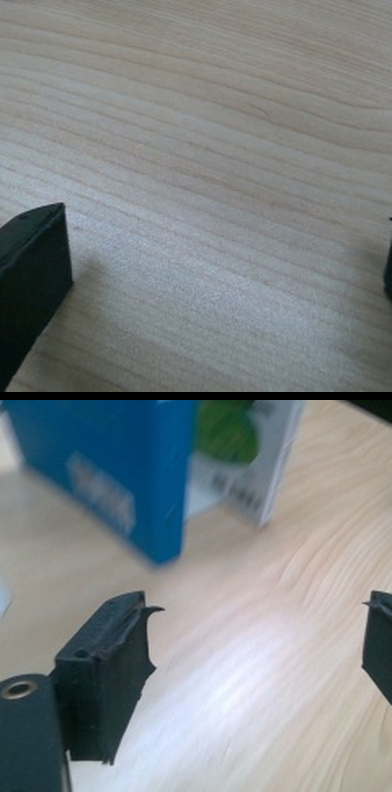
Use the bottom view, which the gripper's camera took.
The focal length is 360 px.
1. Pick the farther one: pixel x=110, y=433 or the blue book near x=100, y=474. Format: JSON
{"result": "blue book near x=100, y=474"}
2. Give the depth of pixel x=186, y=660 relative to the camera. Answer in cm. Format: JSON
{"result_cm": 22.0}
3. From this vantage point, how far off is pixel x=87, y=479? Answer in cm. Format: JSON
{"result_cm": 25.5}
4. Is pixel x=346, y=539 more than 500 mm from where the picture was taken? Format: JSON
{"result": false}
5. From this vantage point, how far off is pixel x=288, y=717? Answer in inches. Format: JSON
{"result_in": 8.0}
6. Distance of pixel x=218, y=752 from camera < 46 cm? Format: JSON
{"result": true}
